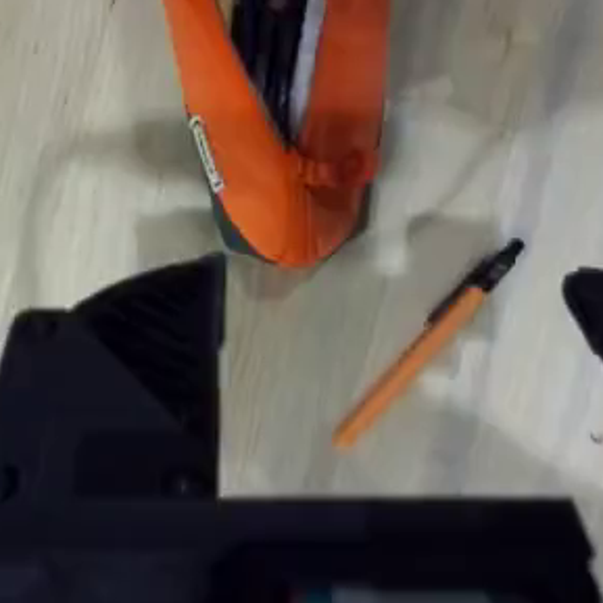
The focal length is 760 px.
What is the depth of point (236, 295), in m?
0.415
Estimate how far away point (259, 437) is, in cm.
41.6
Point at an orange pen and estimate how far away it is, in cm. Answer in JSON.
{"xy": [462, 303], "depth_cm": 40.3}
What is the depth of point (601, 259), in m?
0.408
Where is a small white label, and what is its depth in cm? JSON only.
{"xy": [197, 122], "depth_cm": 35.1}
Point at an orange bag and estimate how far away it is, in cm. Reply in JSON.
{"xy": [288, 188], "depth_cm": 32.5}
